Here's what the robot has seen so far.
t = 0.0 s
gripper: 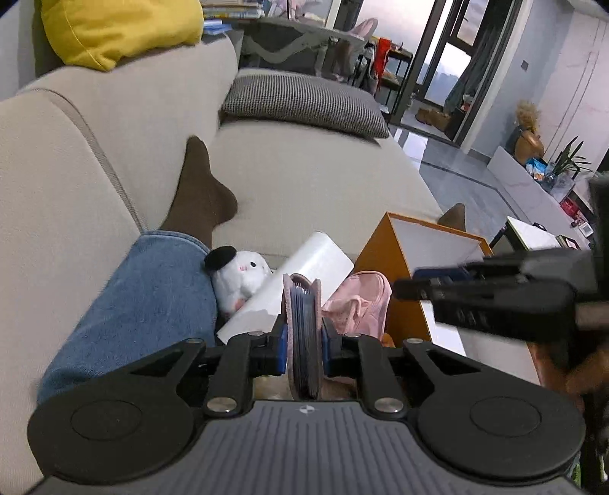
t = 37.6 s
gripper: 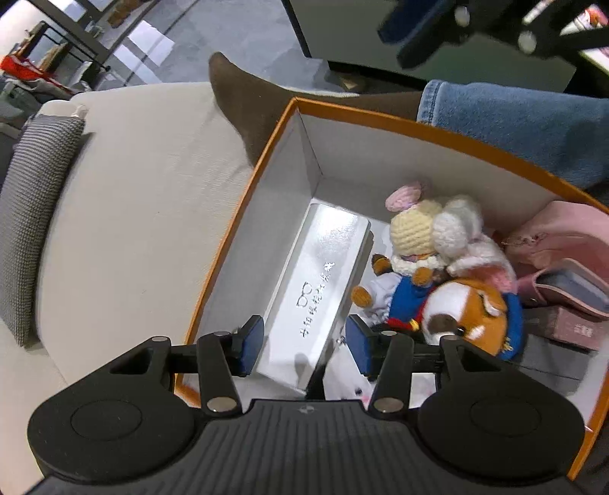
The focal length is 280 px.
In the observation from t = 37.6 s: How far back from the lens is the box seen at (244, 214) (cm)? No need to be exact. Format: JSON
{"answer_cm": 18}
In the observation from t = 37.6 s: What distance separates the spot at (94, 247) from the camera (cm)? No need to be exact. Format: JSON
{"answer_cm": 36}
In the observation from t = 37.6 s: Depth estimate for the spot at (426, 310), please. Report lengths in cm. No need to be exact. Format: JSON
{"answer_cm": 17}
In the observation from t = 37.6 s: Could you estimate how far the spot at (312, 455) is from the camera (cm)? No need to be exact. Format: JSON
{"answer_cm": 5}
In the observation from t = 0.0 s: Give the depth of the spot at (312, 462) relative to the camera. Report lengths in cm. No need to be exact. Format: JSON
{"answer_cm": 5}
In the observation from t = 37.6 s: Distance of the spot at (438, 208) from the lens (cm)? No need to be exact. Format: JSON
{"answer_cm": 18}
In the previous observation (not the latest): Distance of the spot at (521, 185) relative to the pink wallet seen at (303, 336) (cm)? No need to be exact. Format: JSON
{"answer_cm": 342}
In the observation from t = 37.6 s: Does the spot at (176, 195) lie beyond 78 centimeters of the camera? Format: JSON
{"answer": false}
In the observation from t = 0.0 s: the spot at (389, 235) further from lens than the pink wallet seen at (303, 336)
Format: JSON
{"answer": true}
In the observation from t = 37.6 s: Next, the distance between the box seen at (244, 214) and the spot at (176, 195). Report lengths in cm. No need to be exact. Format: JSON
{"answer_cm": 20}
